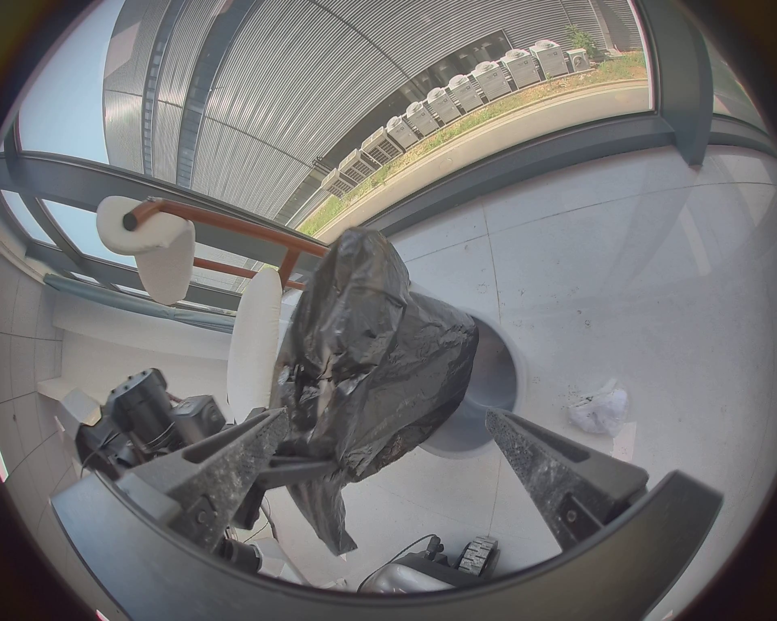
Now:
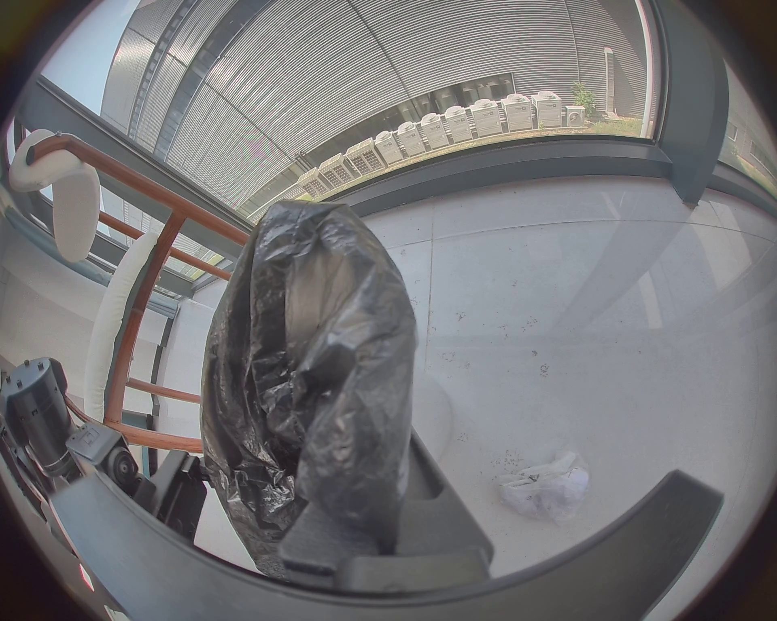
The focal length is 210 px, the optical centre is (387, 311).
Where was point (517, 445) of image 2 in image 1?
[576, 380]
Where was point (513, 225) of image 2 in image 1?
[550, 213]
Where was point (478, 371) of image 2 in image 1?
[540, 330]
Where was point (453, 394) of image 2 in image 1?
[525, 350]
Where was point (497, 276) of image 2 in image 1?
[545, 257]
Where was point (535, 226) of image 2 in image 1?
[568, 211]
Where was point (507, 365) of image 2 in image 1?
[561, 323]
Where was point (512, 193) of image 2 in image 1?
[545, 184]
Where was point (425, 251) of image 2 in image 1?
[485, 244]
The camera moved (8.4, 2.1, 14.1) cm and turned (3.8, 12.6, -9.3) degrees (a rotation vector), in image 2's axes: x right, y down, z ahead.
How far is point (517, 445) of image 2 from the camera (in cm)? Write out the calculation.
Same point in image 1: (576, 380)
Lens distortion: too large to triangulate
Estimated depth ≈ 25.1 cm
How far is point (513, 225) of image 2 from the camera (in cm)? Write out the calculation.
Same point in image 1: (550, 213)
Lens distortion: too large to triangulate
Estimated depth ≈ 36.9 cm
